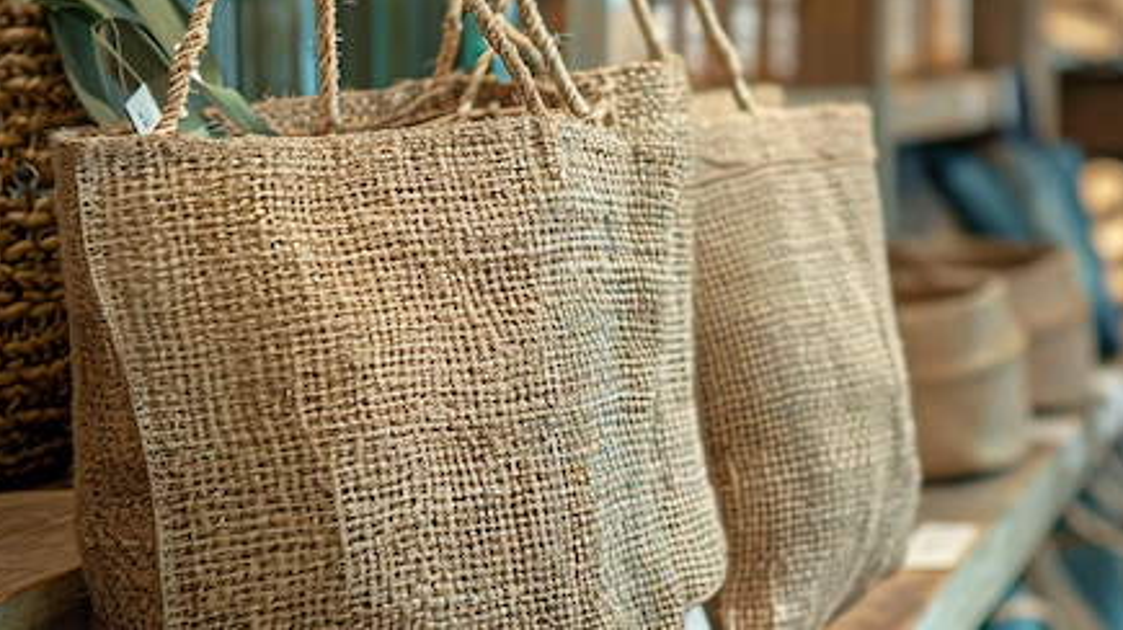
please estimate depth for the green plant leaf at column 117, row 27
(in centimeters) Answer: Around 199.8cm.
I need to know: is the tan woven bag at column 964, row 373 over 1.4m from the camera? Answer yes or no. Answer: Yes.
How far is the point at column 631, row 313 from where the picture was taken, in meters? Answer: Around 1.962m.
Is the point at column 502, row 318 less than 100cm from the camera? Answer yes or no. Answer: No.
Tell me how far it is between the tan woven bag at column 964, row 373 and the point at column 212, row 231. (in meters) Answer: Around 0.970m.
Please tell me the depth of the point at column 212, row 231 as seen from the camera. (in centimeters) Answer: Around 185.1cm.
